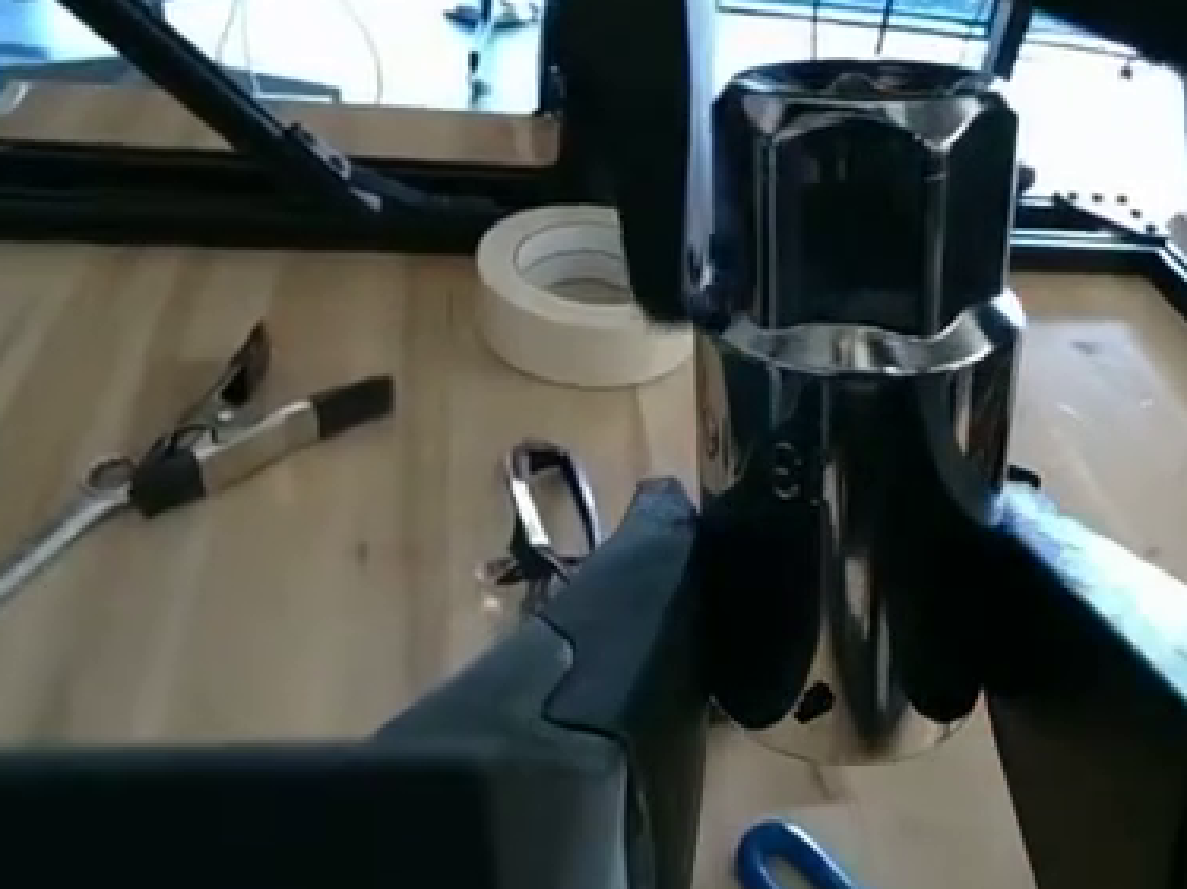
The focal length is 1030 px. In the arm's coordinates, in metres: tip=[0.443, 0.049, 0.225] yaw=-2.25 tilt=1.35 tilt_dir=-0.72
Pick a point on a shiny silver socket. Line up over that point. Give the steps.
Shiny silver socket: pixel (849, 397)
Where the gripper would land: (849, 529)
Gap right in the image ≈ -0.006 m
Gap up in the image ≈ -0.014 m, after correcting for the viewing angle (in raw pixels, the point is above the landing spot)
Image right, in the arm's axes = (cos(yaw), sin(yaw)) = (cos(-2.25), sin(-2.25)) = (-0.628, -0.778)
Image up, in the arm's axes = (-sin(yaw), cos(yaw)) = (0.778, -0.628)
Move = gap right × image right + gap up × image up = -0.006 × (-0.628, -0.778) + (-0.014) × (0.778, -0.628) = (-0.007, 0.013) m
Goal = tip + move = (0.443, 0.049) + (-0.007, 0.013) = (0.436, 0.062) m
Length of the move = √((-0.007)² + 0.013²) = 0.015 m
Lined up before the move (within 0.02 m)? 0.015 < 0.02, so yes
